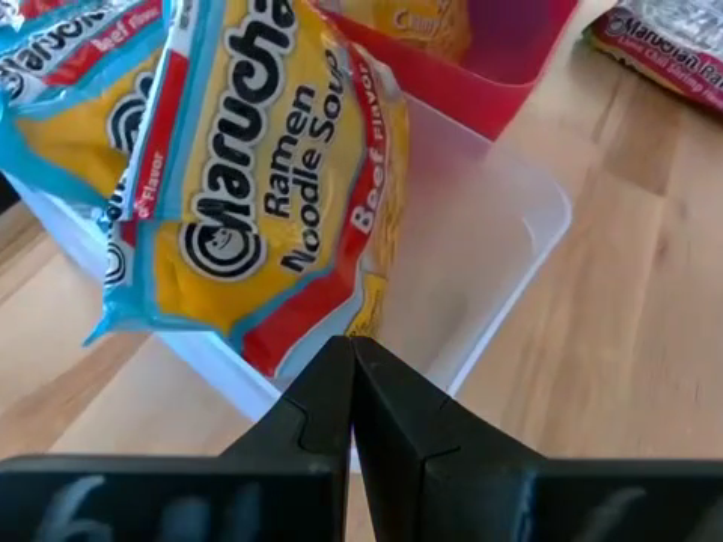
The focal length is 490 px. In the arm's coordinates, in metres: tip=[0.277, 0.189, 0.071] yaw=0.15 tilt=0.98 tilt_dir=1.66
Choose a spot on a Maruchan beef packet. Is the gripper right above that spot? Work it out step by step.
Maruchan beef packet: pixel (707, 45)
Where the gripper would land: (321, 461)
Gap right in the image ≈ 0.257 m
Gap up in the image ≈ 0.260 m
Image right, in the arm's axes = (cos(yaw), sin(yaw)) = (cos(0.15), sin(0.15)) = (0.989, 0.149)
Image up, in the arm's axes = (-sin(yaw), cos(yaw)) = (-0.149, 0.989)
Move = gap right * image right + gap up * image up = 0.257 * (0.989, 0.149) + 0.260 * (-0.149, 0.989) = (0.215, 0.295) m
New position = tip + move = (0.277, 0.189) + (0.215, 0.295) = (0.492, 0.484) m
Length of the move = sqrt(0.215^2 + 0.295^2) = 0.365 m
Lined up (within 0.02 m)? 0.365 >= 0.02, so no
